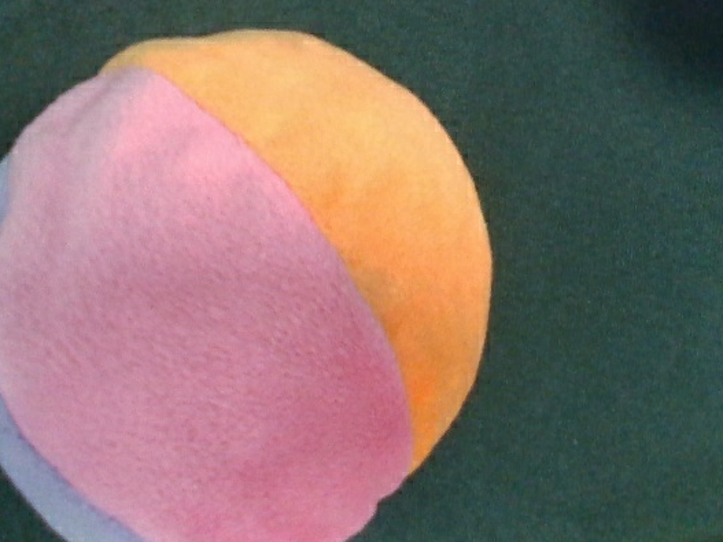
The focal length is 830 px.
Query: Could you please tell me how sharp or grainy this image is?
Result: The image is a bit soft and grainy, with visible noise on the dark areas.
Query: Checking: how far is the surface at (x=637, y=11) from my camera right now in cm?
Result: 22.3 centimeters
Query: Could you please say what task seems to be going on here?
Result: The camera may be closing in on a soft ball to pick it up, though no gripper is visible to confirm it.
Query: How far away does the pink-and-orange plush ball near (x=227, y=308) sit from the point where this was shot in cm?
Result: 13.1 centimeters
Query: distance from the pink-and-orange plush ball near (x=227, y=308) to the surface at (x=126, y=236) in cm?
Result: 1.9 centimeters
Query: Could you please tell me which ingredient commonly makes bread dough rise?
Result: Yeast
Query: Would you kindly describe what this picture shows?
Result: A soft, fuzzy ball with pink, orange and bluish-purple panels is seen up close against a dark green surface.
